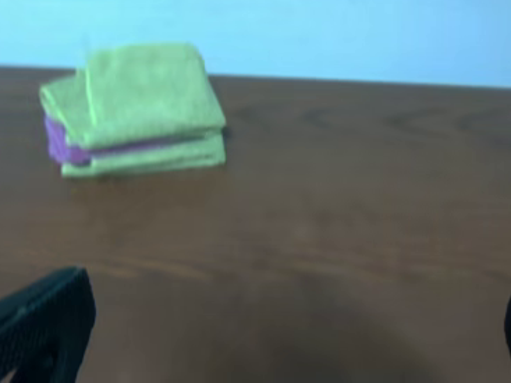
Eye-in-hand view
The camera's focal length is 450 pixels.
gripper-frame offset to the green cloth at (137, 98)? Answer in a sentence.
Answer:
Using the gripper's own axes, the move from the fingertips to the green cloth at (137, 98) is 16.7cm to the left, 10.2cm down and 36.8cm forward.
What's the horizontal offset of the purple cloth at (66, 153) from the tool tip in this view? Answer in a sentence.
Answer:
Laterally, the purple cloth at (66, 153) lies away from the gripper tips by 22.9cm to the left.
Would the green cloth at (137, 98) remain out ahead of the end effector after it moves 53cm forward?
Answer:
No
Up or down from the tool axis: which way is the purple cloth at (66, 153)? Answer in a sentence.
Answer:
For pointing at the purple cloth at (66, 153), the required vertical shift in gripper coordinates is down.
